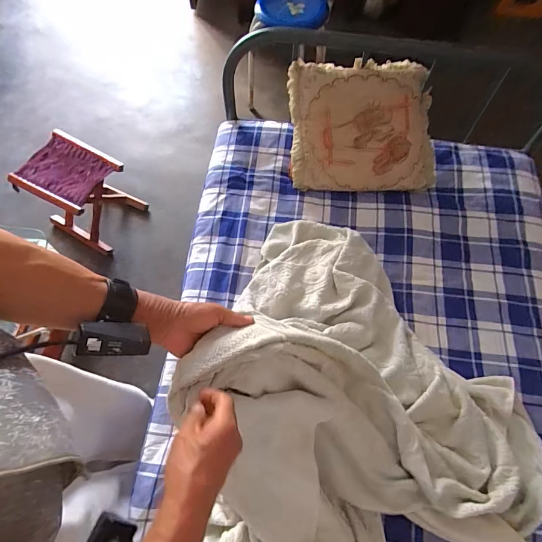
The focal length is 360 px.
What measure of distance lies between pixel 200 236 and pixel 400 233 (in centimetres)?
51.9

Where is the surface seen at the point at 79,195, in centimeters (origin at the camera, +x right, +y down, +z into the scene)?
(-65.7, -25.9, 122.8)

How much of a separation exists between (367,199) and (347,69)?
0.340 m

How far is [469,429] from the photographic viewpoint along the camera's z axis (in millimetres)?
688

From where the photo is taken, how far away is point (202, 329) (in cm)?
46.5

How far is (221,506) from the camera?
0.654 meters

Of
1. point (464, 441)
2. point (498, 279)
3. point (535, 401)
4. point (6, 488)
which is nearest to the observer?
point (6, 488)

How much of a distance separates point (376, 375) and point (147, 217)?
3.966ft

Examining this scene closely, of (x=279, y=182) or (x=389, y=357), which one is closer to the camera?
(x=389, y=357)

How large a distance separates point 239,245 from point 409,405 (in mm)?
524

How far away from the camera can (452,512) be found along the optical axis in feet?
2.091

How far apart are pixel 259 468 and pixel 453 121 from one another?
3.534 feet

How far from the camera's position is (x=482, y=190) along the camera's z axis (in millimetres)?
993

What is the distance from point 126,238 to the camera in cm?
154.1

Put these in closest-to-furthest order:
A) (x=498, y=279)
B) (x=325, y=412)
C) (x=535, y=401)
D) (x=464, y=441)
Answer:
(x=325, y=412) → (x=464, y=441) → (x=535, y=401) → (x=498, y=279)

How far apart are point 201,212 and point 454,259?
659mm

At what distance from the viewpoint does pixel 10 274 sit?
326mm

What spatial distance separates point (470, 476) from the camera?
660mm

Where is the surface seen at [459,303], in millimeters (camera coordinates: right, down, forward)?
(448, 77, 853)

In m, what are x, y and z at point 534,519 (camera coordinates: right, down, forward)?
(0.464, 0.438, 0.632)

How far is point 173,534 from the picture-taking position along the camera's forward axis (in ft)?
0.958

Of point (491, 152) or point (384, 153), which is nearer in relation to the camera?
point (384, 153)

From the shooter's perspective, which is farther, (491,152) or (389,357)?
(491,152)
